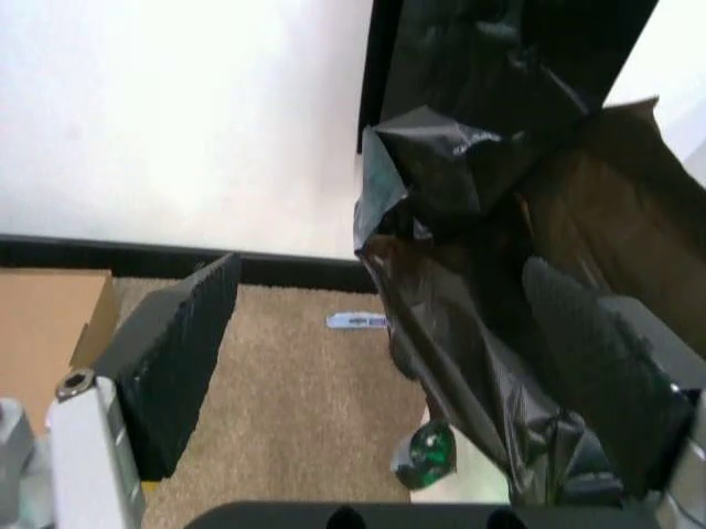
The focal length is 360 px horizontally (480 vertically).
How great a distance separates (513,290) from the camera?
27.6 cm

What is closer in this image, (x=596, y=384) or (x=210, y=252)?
(x=596, y=384)

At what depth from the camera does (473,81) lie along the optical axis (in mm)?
449

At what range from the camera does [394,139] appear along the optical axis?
0.276 metres

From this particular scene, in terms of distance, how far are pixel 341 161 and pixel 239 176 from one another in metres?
0.150

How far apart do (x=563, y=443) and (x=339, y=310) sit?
0.440m

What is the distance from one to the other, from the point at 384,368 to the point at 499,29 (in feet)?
1.260

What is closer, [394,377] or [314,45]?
[314,45]

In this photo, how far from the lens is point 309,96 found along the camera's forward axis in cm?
47.9

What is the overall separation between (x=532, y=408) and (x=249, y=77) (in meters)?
0.420

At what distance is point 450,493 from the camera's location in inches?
10.86

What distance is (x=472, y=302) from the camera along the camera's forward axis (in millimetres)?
275

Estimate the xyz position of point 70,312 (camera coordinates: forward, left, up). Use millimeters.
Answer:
(445, 356, -41)

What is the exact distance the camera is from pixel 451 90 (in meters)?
0.447

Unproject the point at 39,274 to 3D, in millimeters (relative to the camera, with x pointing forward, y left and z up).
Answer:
(469, 416, -6)

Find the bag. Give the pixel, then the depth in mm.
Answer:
(463, 331), 270 mm

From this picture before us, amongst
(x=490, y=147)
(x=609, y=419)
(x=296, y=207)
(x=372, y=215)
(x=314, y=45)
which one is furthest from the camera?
(x=296, y=207)

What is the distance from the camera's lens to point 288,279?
2.050 feet
